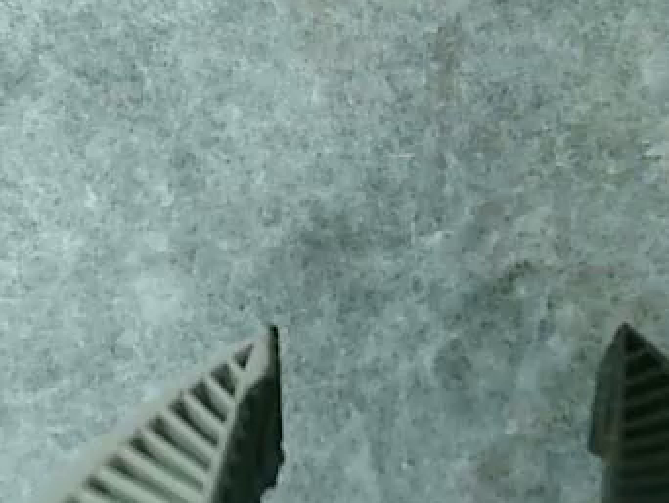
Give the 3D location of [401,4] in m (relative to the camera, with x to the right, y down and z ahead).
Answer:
(0.013, -0.046, 0.162)

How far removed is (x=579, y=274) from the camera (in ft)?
0.516

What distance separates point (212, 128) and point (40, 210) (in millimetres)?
34

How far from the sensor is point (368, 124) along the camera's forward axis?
0.528ft

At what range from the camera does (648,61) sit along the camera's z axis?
0.158 meters

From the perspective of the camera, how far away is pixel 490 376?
0.157 m

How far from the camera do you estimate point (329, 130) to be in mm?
161

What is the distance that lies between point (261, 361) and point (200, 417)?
0.014 meters

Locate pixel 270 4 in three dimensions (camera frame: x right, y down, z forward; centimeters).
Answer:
(-1.2, -4.6, 16.3)

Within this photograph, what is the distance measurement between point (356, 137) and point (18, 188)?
0.204 ft

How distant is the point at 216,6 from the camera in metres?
0.164

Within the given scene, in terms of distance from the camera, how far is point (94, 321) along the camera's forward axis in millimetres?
162

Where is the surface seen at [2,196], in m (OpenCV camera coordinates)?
(-0.060, -0.010, 0.164)

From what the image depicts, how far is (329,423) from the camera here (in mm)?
158

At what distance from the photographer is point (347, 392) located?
15.8 centimetres

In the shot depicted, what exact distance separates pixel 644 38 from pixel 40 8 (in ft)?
0.368

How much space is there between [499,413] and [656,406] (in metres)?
0.050
